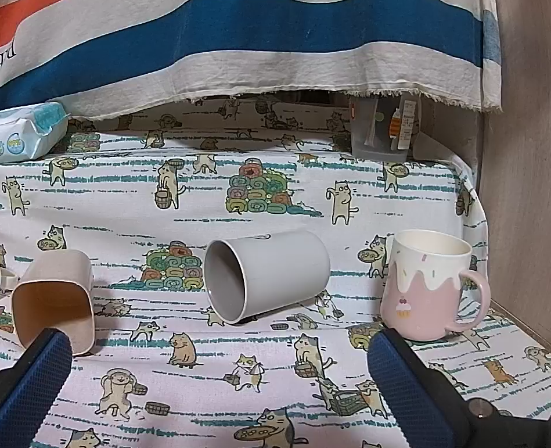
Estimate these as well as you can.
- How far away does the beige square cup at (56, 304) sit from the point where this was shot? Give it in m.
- Approximately 0.272 m.
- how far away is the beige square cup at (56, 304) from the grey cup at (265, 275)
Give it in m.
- roughly 0.194 m
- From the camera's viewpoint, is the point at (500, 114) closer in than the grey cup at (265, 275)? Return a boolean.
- False
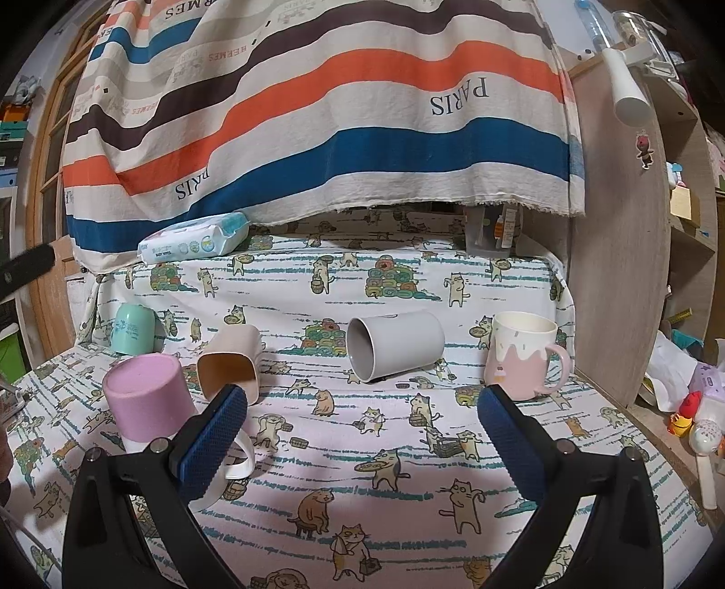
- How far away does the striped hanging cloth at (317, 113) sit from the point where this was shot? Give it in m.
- Approximately 0.346 m.
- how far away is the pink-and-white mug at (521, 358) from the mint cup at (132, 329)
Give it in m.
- roughly 0.582 m
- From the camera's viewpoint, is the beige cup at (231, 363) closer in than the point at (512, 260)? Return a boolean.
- True
